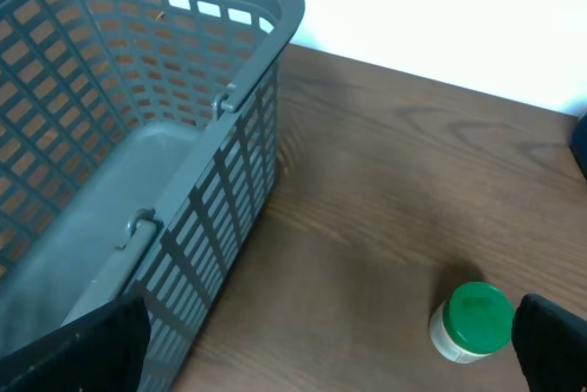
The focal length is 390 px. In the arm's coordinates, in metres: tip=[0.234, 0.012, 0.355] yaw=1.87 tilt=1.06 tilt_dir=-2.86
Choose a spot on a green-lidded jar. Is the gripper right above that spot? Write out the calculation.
Green-lidded jar: pixel (471, 320)
Where the gripper would land: below the picture
Offset right in the picture: about 0.153 m
Offset up in the picture: about 0.072 m
Picture right, in the arm's axes = (cos(yaw), sin(yaw)) = (cos(1.87), sin(1.87)) = (-0.295, 0.956)
Picture up, in the arm's axes = (-sin(yaw), cos(yaw)) = (-0.956, -0.295)
Move = offset right * picture right + offset up * picture up = 0.153 * (-0.295, 0.956) + 0.072 * (-0.956, -0.295) = (-0.114, 0.125) m
New position = tip + move = (0.234, 0.012) + (-0.114, 0.125) = (0.120, 0.137) m
Distance to move = sqrt((-0.114)^2 + 0.125^2) = 0.169 m
Lined up (within 0.02 m)? 0.169 >= 0.02, so no
